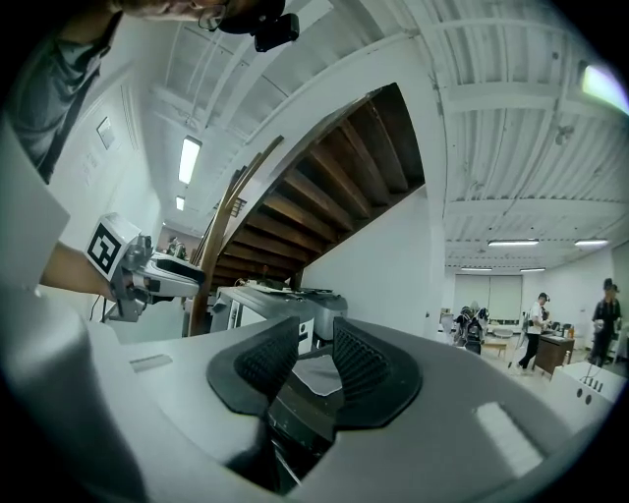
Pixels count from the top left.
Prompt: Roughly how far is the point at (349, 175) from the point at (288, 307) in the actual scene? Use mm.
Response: My estimate is 1235 mm.

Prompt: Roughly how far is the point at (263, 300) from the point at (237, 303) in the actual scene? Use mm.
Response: My estimate is 170 mm.

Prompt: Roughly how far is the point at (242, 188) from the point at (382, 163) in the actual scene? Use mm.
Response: My estimate is 1438 mm.

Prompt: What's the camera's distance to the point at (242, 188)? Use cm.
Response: I'd estimate 142.7 cm.

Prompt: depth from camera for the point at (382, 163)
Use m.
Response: That's 1.226 m.

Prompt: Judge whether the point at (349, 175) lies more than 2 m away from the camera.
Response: no

